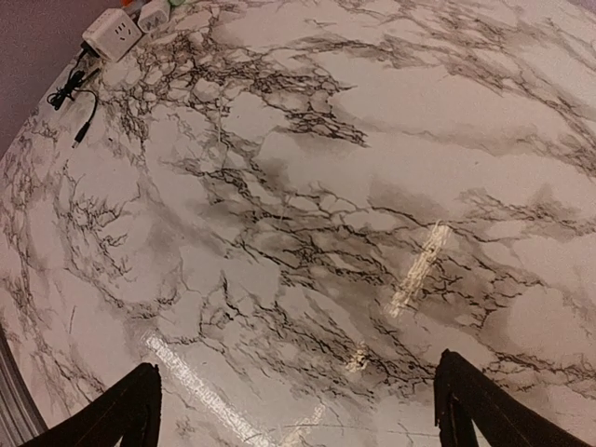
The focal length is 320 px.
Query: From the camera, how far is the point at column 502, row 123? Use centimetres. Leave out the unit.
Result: 19.4
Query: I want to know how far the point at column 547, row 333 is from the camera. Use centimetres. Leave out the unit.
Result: 14.3
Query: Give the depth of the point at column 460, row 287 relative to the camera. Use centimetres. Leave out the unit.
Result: 17.0
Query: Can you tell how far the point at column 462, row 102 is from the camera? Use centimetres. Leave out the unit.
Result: 20.7
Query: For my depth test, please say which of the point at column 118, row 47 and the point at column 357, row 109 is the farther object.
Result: point at column 118, row 47
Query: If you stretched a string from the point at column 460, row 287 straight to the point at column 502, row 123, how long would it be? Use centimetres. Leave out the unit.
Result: 12.6
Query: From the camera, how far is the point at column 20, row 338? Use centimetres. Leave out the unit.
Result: 25.7
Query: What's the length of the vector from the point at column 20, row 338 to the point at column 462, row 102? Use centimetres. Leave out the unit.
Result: 49.0
